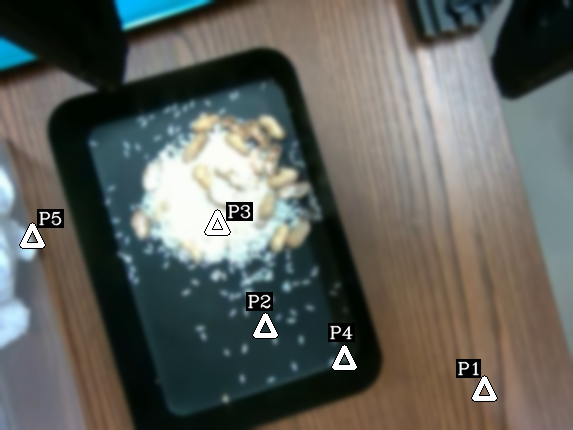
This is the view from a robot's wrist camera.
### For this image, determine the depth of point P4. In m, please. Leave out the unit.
0.324

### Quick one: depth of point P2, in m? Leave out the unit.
0.324

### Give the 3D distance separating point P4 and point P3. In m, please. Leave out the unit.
0.154

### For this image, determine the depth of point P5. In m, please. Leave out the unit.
0.326

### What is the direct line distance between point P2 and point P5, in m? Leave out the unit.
0.204

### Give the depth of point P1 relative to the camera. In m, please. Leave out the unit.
0.326

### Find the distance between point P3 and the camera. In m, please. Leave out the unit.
0.320

